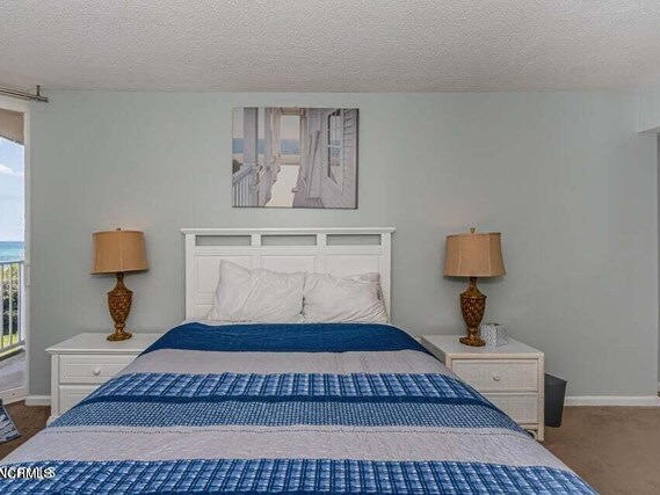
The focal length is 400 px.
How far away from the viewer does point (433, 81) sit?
9.31 ft

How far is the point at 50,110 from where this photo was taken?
2936 mm

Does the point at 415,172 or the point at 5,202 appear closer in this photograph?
the point at 415,172

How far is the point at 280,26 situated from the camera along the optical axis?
212 centimetres

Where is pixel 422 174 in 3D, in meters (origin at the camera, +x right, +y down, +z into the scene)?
(0.70, -0.55, 3.04)

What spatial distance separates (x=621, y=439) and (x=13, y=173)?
6278 mm

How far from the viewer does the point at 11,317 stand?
4.09m

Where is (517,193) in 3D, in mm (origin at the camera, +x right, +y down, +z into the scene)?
(1414, -411, 3061)

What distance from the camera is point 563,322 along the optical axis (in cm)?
307

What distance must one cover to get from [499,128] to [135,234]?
276 cm

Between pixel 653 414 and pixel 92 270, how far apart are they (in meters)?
4.11

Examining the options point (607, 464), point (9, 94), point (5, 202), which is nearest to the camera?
point (607, 464)

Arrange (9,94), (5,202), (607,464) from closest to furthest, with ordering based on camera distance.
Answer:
(607,464)
(9,94)
(5,202)

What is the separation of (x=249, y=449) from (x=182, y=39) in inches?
85.4

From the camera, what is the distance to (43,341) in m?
2.93

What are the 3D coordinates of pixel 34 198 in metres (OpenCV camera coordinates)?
(-2.18, -0.36, 2.93)

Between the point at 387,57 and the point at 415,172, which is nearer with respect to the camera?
the point at 387,57

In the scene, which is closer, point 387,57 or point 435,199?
point 387,57

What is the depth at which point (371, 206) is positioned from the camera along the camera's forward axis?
303 centimetres

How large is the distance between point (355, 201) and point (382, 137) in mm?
522

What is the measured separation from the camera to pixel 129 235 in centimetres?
271

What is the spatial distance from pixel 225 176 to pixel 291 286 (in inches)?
39.2

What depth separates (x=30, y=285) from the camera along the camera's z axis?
9.57 ft
